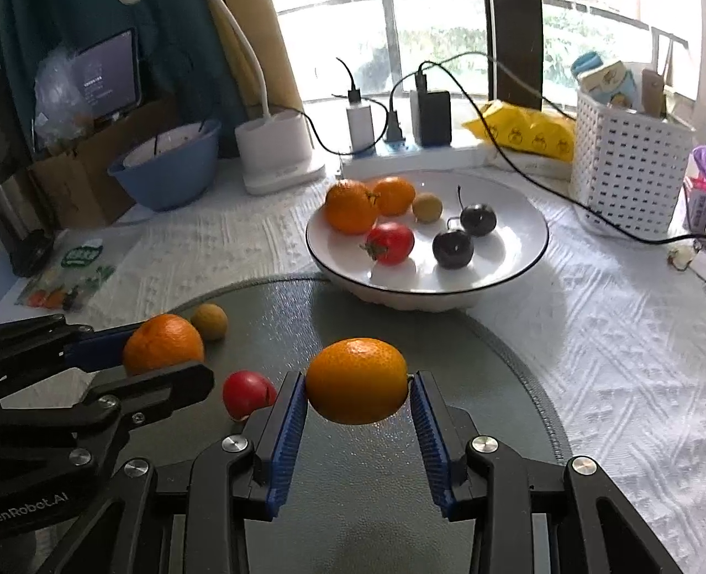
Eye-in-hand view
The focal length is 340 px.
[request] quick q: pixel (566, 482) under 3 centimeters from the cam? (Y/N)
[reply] N.
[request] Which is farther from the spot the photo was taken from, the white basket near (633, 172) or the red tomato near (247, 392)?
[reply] The white basket.
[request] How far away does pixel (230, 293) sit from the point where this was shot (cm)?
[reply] ~25.1 centimeters.
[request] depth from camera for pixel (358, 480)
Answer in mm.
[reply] ~137 millimeters.
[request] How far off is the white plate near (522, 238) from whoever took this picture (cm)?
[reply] ~22.7 centimeters.
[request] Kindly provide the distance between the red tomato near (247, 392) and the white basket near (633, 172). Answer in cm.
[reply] ~31.2 centimeters.
